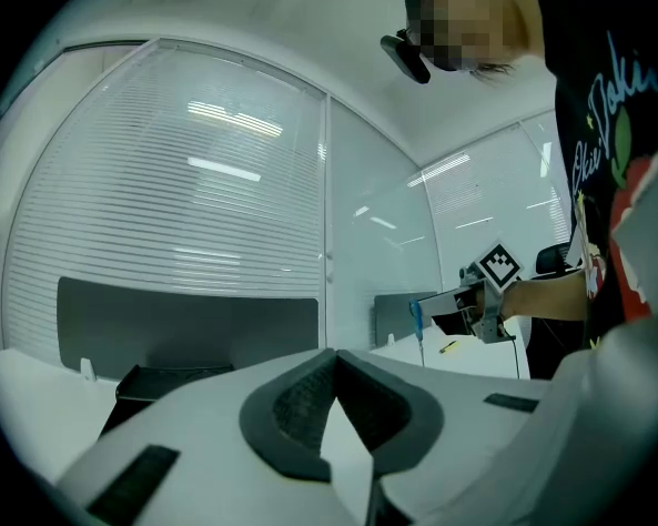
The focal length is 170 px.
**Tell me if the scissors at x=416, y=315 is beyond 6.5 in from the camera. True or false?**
true

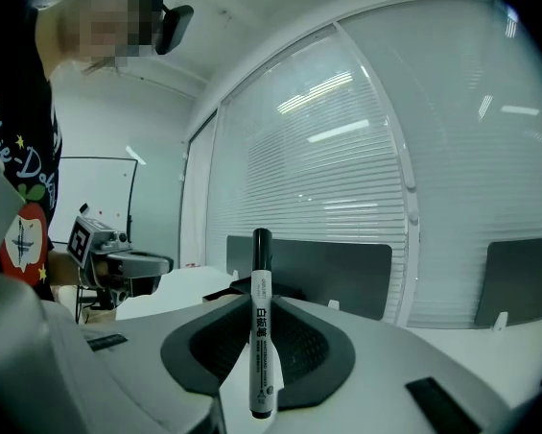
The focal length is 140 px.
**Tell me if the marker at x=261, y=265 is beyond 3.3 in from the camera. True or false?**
true

